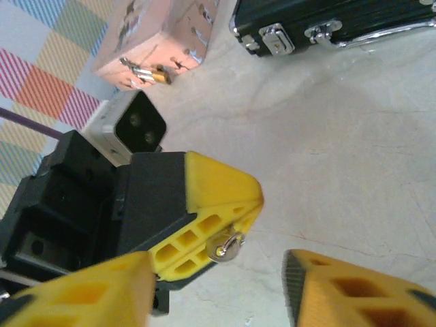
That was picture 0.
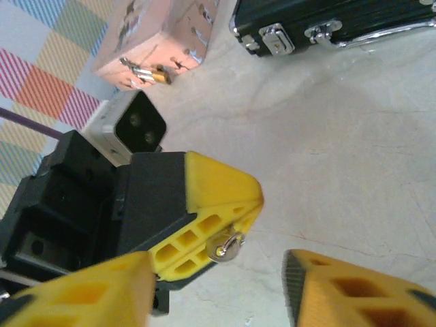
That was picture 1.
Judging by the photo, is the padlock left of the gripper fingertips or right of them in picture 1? left
